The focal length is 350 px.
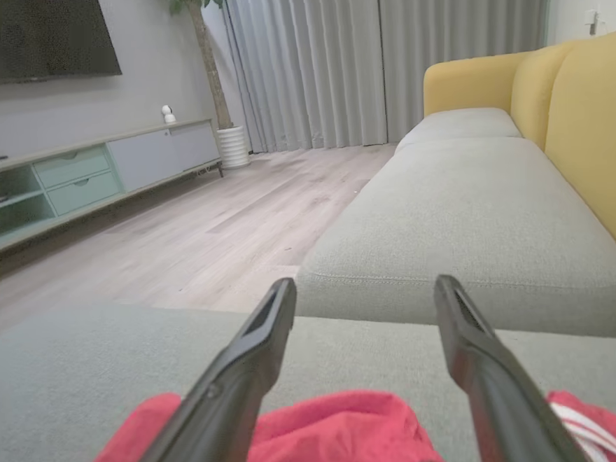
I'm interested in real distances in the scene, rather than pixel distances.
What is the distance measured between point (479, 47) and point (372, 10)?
1.024 meters

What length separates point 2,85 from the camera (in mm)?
2120

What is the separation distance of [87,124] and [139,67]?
67.0 centimetres

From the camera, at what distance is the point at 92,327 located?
19.58 inches

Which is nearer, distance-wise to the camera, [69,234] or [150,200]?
[69,234]

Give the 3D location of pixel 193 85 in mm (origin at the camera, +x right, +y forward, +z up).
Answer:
(-1021, 3420, 1318)

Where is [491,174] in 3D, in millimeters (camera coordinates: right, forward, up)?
(462, 825, 145)

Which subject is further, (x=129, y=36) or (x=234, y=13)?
(x=234, y=13)

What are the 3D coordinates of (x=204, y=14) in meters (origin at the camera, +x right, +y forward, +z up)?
(-0.939, 3.497, 2.003)

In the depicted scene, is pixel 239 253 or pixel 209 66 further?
pixel 209 66

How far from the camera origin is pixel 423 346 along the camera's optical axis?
0.327 metres

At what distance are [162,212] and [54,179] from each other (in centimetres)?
60.6

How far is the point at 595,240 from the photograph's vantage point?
19.46 inches

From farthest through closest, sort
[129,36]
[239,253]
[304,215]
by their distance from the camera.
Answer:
[129,36] > [304,215] > [239,253]

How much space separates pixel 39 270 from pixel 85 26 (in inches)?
62.58

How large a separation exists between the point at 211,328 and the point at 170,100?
3186 mm

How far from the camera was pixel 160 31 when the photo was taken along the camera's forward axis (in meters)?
3.097

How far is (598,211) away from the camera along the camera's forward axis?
641 mm

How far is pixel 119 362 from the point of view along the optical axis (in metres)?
0.398

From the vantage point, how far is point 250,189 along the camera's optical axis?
8.752 feet

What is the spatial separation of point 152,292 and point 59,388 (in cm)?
107.7

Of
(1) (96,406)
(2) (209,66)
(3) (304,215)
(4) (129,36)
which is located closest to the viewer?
(1) (96,406)

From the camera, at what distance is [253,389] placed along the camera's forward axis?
7.5 centimetres
